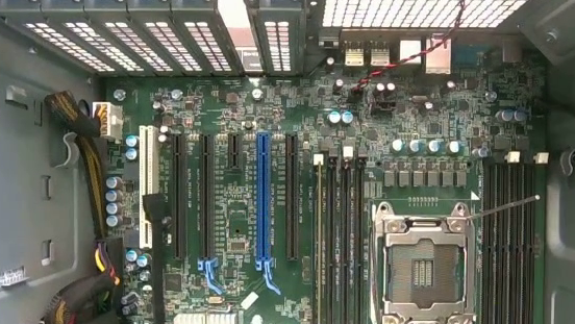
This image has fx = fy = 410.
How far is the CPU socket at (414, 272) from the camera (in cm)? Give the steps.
Real size ≈ 7.5 cm
Edges: (373, 272), (474, 273)
Size in pixels = sqrt((474 - 373)^2 + (273 - 272)^2) = 101 px
Distance = focal length * real size / size in pixels = 410 * 7.5 / 101 = 30.4 cm
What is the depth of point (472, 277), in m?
0.302
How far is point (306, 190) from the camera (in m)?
0.301
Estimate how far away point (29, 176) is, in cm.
22.7
